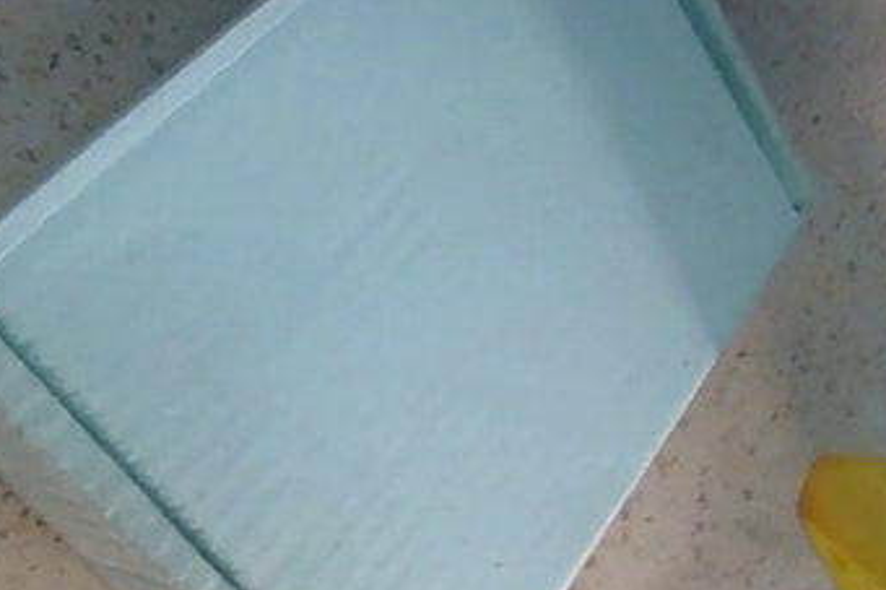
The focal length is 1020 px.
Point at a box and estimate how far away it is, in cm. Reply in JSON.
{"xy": [331, 352], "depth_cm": 14.4}
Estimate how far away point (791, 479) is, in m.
0.270
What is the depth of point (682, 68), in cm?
19.2
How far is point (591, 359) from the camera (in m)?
0.173
